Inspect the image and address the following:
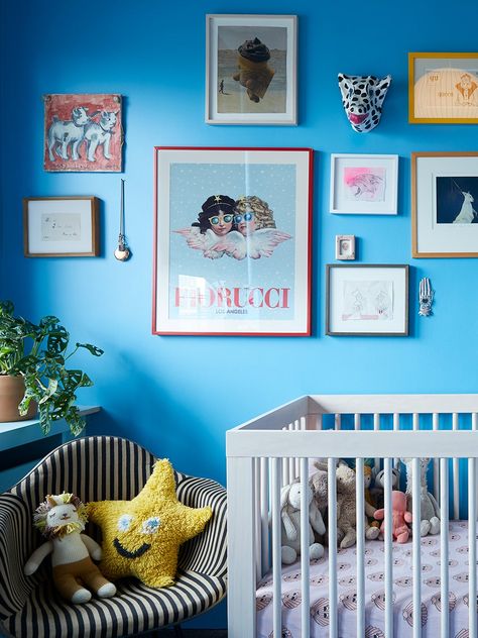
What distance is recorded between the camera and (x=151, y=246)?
2.59 metres

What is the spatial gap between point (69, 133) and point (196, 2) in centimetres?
68

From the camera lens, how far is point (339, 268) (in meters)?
2.55

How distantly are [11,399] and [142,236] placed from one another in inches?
30.1

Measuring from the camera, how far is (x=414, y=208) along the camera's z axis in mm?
2545

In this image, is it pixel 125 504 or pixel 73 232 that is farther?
pixel 73 232

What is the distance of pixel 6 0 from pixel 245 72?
937mm

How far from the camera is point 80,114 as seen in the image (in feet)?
8.48

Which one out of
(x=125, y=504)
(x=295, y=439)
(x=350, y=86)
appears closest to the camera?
(x=295, y=439)

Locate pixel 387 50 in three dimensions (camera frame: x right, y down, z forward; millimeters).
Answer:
(546, -982, 2564)

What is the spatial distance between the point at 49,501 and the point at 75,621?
0.36 metres

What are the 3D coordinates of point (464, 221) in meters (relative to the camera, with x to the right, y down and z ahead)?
(0.82, -0.35, 2.54)

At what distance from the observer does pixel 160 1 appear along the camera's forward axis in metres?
2.59

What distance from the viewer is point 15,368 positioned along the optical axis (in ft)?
7.23

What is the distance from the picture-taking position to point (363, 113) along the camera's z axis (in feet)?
7.98

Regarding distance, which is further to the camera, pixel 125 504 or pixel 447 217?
pixel 447 217

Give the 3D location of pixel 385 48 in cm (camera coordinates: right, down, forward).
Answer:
(54, -99, 256)

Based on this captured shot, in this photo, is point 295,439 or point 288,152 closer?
point 295,439

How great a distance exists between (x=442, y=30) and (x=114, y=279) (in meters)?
1.51

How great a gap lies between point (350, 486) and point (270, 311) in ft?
2.28

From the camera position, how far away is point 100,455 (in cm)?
212

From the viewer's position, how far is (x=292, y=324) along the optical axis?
256 cm

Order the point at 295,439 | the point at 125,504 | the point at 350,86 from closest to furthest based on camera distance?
the point at 295,439, the point at 125,504, the point at 350,86
